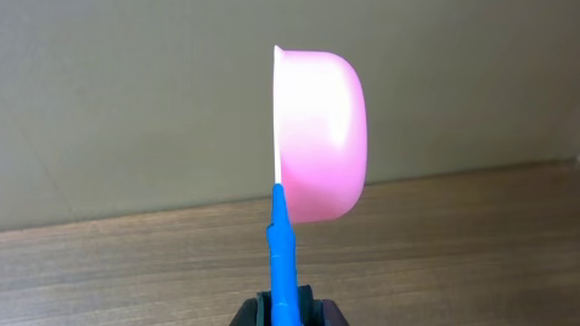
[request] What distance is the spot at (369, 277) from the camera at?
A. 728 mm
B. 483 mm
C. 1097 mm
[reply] B
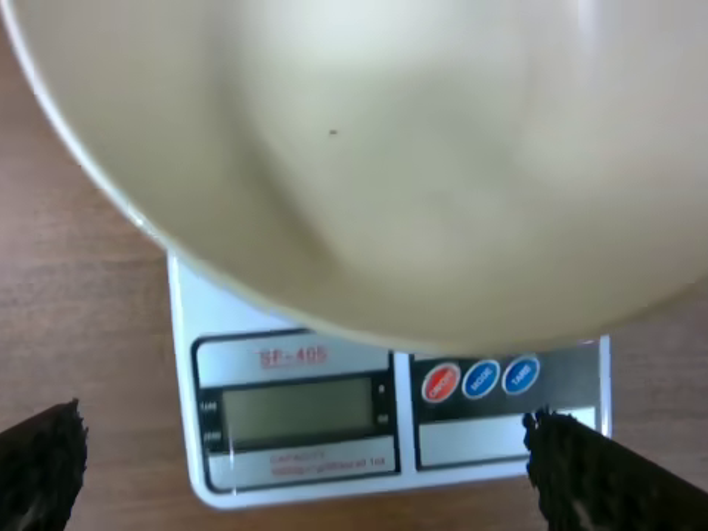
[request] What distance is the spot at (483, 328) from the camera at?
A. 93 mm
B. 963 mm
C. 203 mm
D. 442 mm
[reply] A
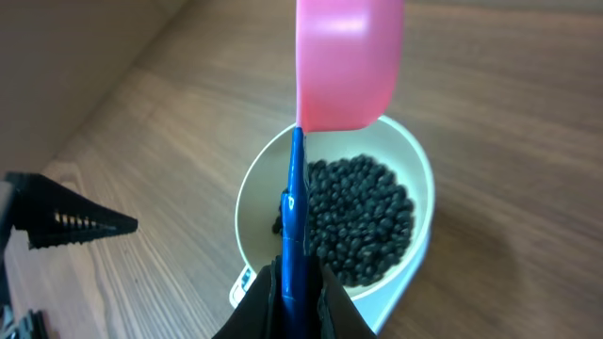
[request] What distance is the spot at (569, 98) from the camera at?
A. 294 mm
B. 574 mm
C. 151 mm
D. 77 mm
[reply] A
